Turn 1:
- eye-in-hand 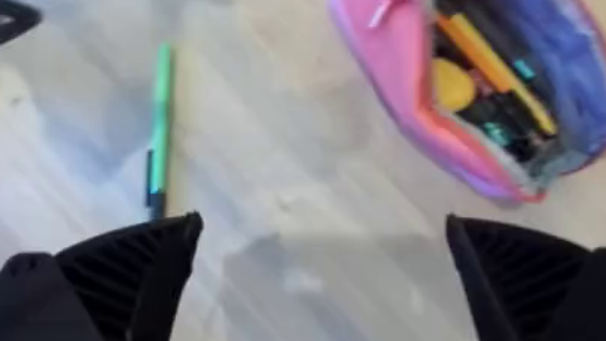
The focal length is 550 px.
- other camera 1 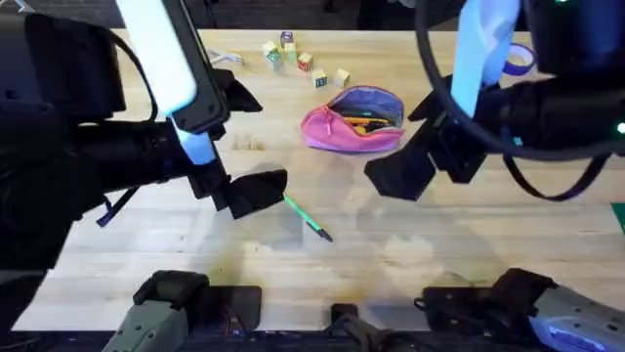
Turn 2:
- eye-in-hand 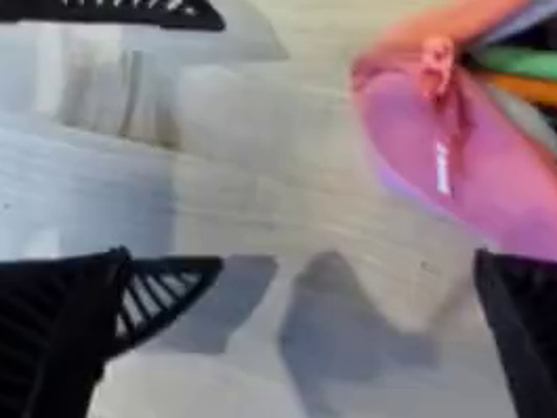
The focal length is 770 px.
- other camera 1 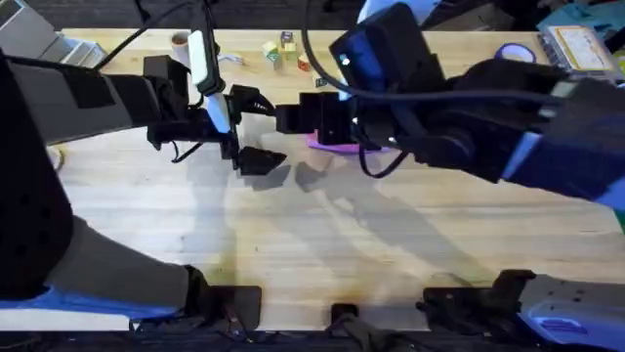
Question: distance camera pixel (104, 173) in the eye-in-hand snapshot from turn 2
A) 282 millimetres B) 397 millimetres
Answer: B

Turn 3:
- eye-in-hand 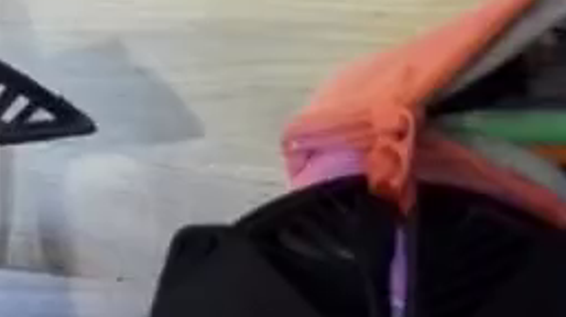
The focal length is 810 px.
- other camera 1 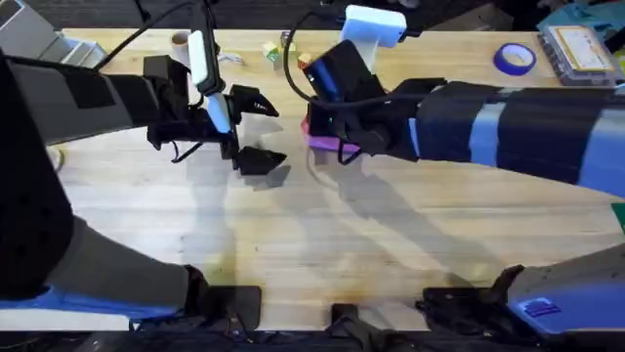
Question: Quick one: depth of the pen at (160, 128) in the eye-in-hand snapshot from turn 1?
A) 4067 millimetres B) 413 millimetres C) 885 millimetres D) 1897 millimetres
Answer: B

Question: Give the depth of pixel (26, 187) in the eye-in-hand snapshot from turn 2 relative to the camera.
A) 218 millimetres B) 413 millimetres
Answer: B

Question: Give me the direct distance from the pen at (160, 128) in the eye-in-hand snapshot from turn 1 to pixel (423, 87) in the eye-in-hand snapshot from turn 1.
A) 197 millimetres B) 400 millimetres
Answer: A

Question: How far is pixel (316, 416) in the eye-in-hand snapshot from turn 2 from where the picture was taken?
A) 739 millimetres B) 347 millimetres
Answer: B

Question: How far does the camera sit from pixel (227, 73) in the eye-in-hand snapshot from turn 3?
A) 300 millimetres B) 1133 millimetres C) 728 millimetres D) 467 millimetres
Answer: A

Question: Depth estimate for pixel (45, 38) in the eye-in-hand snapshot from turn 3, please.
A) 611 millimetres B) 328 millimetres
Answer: B

